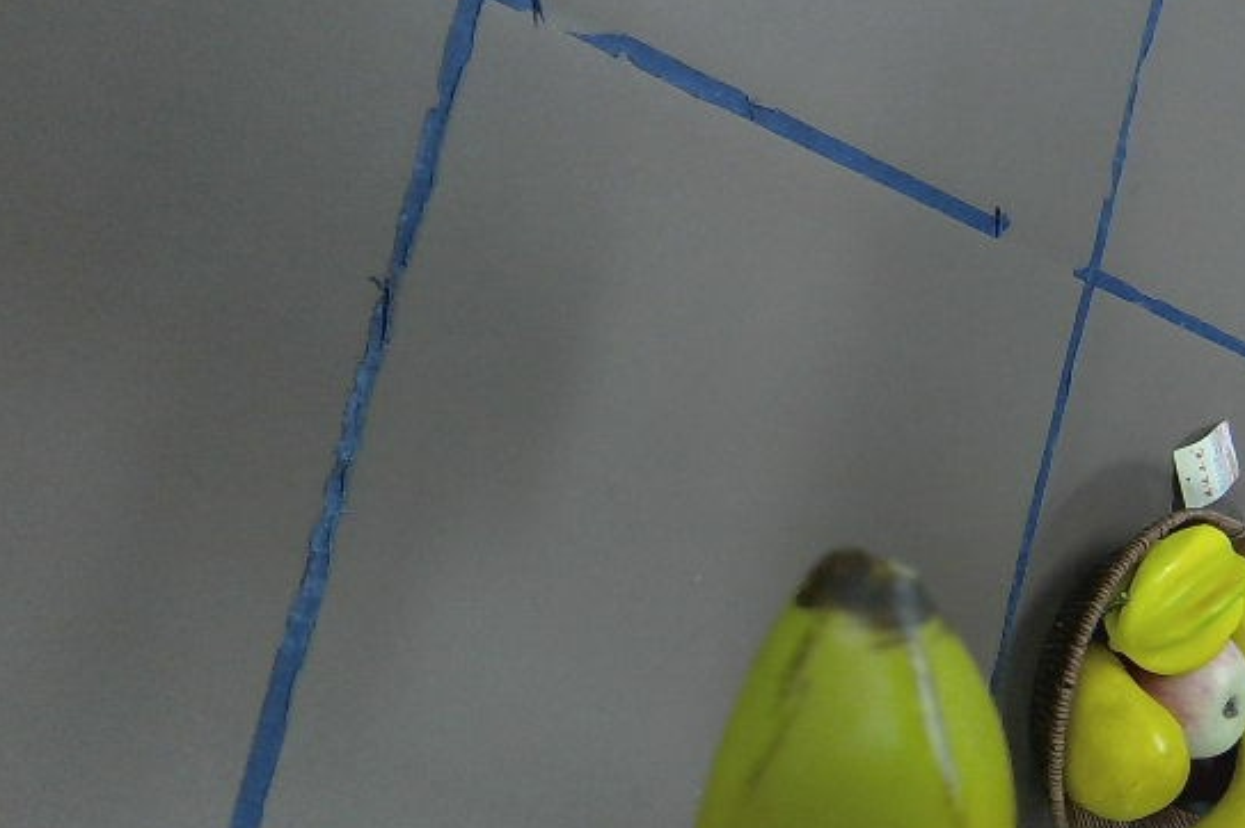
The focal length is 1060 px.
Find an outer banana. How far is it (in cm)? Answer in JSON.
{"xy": [863, 776], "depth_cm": 13.0}
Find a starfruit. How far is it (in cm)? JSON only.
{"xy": [1177, 616], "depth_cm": 58.0}
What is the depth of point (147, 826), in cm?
32.9
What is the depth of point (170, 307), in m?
0.315
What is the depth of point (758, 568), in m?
0.478
